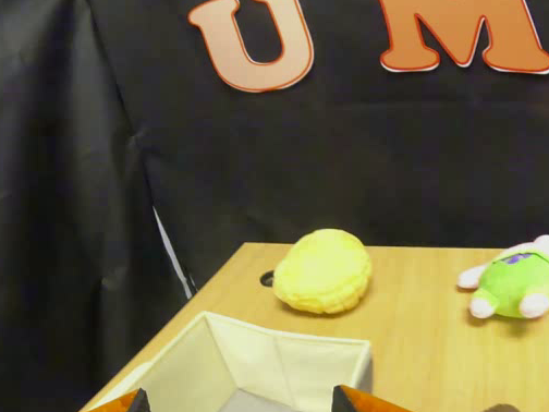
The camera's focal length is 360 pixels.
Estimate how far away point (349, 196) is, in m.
0.79
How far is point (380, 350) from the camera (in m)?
0.46
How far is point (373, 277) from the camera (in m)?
0.63
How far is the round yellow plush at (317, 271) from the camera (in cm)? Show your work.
True size: about 15.0 cm
Edge pixels: (275, 271), (370, 271)
Apparent size = 370 - 275 = 95 px
Distance = focal length * true size / apparent size = 360 * 15.0 / 95 = 56.8 cm
